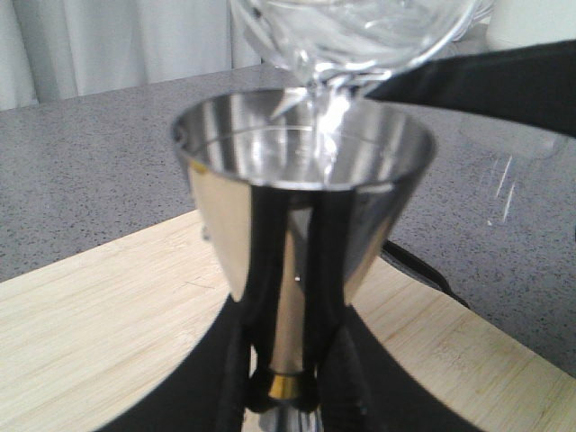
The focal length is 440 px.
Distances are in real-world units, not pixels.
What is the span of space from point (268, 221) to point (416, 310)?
24.4 centimetres

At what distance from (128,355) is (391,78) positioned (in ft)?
0.697

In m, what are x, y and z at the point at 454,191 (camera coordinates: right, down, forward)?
(0.168, -0.007, 0.449)

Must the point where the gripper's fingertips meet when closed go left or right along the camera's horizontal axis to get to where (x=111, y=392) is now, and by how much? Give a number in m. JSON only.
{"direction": "left", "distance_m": 0.088}

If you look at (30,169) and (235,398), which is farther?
(30,169)

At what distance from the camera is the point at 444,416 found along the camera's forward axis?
0.202ft

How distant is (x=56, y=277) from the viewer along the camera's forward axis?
0.284 m

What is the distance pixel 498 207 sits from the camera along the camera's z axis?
429mm

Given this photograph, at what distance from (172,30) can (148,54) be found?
0.048 m

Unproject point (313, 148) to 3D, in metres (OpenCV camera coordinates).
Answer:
(0.006, -0.012, 0.110)

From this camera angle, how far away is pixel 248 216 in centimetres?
6.9

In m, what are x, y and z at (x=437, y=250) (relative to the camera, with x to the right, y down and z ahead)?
(0.123, 0.043, 0.367)

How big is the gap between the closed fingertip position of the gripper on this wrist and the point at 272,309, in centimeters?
3.7

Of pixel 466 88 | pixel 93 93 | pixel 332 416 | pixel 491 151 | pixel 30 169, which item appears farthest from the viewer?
pixel 93 93

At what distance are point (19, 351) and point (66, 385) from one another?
1.43 inches

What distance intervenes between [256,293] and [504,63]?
0.067 m

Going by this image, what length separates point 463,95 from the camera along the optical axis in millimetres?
93

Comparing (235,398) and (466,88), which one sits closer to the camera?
(235,398)

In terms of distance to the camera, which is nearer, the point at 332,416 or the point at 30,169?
the point at 332,416

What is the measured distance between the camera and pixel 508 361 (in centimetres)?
26.0

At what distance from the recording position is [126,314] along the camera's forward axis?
265 mm

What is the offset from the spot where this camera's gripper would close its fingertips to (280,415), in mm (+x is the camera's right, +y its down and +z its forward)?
(-1, 13, -21)

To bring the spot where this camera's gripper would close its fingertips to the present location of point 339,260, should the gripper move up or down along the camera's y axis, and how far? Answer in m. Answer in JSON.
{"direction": "up", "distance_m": 0.023}

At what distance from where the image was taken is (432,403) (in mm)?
64

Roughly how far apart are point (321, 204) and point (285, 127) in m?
0.049

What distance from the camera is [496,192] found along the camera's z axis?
1.490 feet

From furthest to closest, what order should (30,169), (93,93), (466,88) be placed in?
(93,93), (30,169), (466,88)
